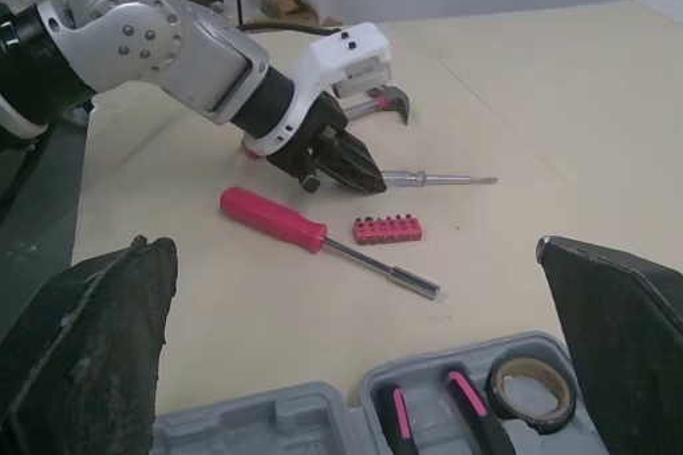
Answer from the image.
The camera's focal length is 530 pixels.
Question: To drag the black tape roll toward the middle of the image, which side of it do you hold, right or left?
Answer: left

Question: If the camera pans right, will the black tape roll drift toward the middle of the frame?
Answer: yes

